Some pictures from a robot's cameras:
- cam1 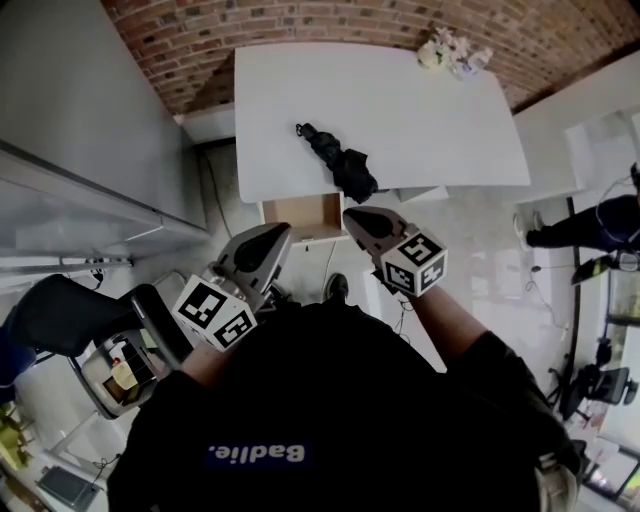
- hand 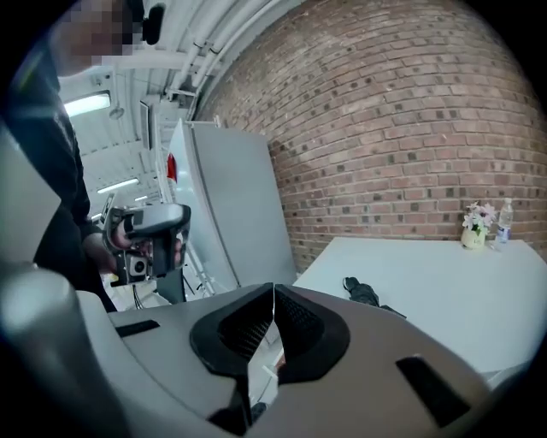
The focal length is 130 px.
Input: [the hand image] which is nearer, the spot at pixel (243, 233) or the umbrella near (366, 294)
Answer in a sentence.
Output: Of the two, the spot at pixel (243, 233) and the umbrella near (366, 294), the one nearest the camera is the umbrella near (366, 294).
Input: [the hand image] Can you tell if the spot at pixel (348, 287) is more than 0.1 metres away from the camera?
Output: yep
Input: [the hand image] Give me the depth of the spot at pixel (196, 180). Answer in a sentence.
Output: Along the camera's viewing axis, the spot at pixel (196, 180) is 0.469 metres out.
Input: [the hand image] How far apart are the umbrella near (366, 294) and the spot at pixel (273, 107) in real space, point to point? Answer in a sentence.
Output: The vector from the umbrella near (366, 294) to the spot at pixel (273, 107) has a length of 1.117 metres.
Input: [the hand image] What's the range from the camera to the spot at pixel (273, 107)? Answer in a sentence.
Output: The spot at pixel (273, 107) is at a depth of 0.739 metres.
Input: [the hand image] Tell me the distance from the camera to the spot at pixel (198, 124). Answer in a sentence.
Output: The camera sees the spot at pixel (198, 124) at a depth of 0.464 metres.
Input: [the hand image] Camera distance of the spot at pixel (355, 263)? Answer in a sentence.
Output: Measured from the camera, the spot at pixel (355, 263) is 0.476 metres away.
